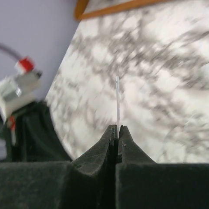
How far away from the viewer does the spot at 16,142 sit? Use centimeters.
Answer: The camera is 29.6 centimeters from the spot at 16,142.
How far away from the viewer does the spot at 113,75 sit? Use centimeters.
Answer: The camera is 47.5 centimeters from the spot at 113,75.
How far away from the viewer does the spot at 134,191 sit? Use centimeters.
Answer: The camera is 3.0 centimeters from the spot at 134,191.
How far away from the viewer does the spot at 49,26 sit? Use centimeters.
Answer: The camera is 68.3 centimeters from the spot at 49,26.
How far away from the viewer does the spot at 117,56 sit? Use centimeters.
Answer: The camera is 48.2 centimeters from the spot at 117,56.
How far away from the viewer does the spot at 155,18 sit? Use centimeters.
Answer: The camera is 41.5 centimeters from the spot at 155,18.
